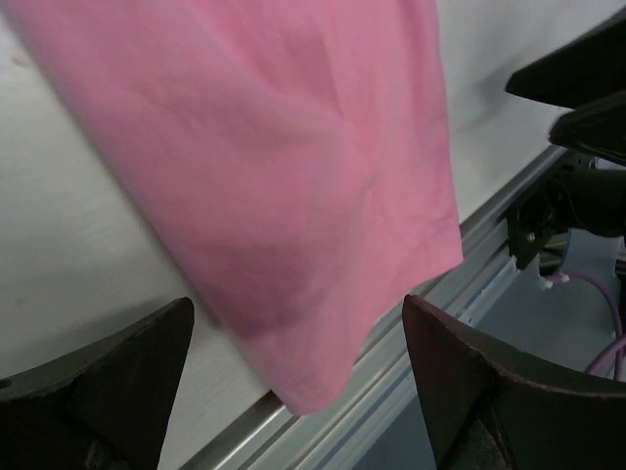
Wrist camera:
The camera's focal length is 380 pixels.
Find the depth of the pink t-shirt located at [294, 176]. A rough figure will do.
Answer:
It's about 18 centimetres away.
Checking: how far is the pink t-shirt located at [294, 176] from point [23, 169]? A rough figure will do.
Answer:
Roughly 10 centimetres in a straight line.
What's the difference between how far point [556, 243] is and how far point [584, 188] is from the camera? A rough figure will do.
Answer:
About 8 centimetres further away.
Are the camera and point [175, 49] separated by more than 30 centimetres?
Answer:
No.
